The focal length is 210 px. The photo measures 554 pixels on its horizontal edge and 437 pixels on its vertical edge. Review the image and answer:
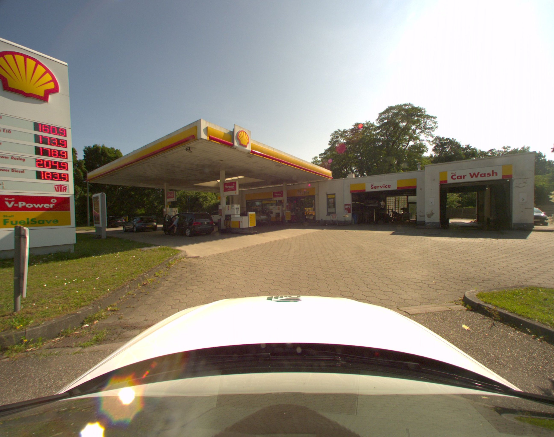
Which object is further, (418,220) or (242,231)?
(418,220)

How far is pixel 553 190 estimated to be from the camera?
2716 mm

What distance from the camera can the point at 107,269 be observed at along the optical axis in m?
5.53

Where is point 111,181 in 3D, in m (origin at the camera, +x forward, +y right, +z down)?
(19.60, -16.06, -3.35)

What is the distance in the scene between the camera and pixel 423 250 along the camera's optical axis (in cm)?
762

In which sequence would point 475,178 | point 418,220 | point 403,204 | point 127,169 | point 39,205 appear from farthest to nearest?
point 403,204, point 418,220, point 127,169, point 475,178, point 39,205

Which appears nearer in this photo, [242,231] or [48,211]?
[48,211]

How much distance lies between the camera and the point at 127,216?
35394 millimetres

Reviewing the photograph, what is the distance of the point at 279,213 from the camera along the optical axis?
77.4 feet

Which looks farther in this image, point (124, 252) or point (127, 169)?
point (127, 169)

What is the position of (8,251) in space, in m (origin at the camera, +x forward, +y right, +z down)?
(6.66, -8.75, 1.09)

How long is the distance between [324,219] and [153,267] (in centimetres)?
1794

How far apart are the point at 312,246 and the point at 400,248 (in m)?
3.41

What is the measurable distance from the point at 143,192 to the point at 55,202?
3158cm

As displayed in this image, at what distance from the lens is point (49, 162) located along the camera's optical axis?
7.30 metres

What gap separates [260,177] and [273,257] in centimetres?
1359

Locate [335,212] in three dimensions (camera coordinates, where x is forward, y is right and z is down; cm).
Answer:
(2088, 553, -50)

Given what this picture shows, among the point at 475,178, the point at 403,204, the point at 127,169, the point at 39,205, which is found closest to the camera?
the point at 39,205

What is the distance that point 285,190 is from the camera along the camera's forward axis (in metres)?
23.2

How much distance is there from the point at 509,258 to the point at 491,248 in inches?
57.3

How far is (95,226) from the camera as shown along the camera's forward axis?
12.8 m

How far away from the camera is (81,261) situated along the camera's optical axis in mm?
6387

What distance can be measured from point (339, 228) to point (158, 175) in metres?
15.6
